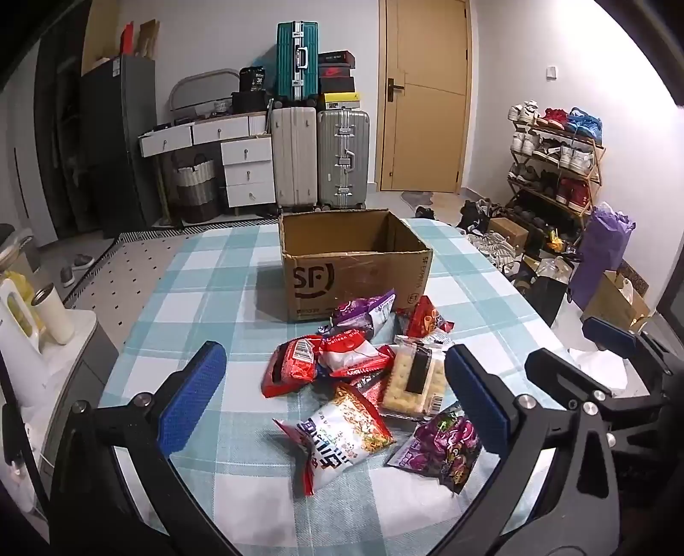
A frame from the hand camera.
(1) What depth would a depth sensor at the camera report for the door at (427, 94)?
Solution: 1.87 meters
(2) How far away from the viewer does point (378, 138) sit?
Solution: 2.07 meters
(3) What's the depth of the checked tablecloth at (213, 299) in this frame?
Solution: 0.41 meters
